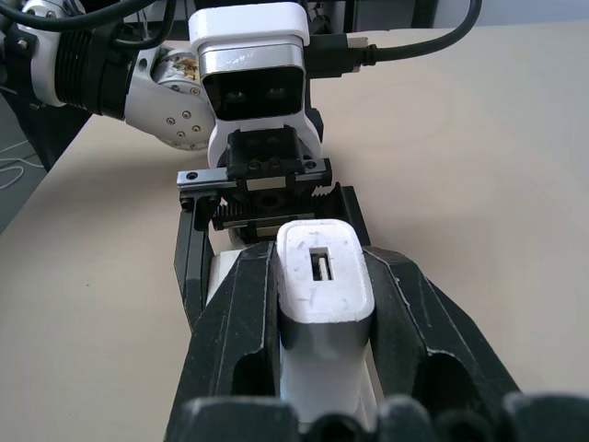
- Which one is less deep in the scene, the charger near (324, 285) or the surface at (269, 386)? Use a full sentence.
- For the charger near (324, 285) versus the surface at (269, 386), closer to the camera is the surface at (269, 386).
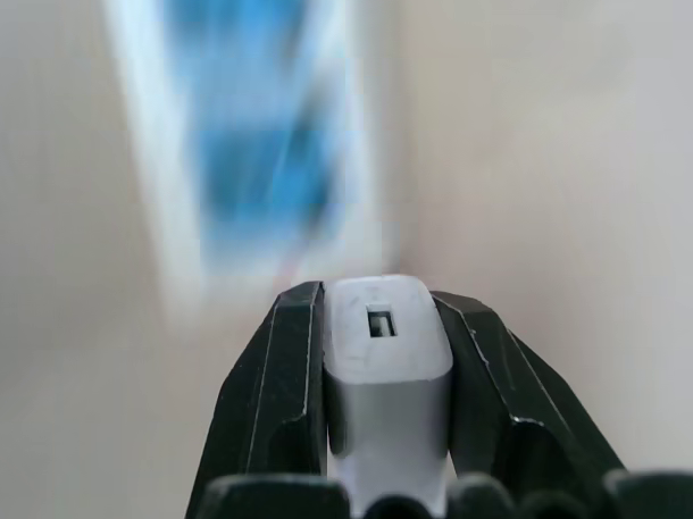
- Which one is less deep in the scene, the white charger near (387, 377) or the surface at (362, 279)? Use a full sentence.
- For the white charger near (387, 377) versus the surface at (362, 279), closer to the camera is the white charger near (387, 377).
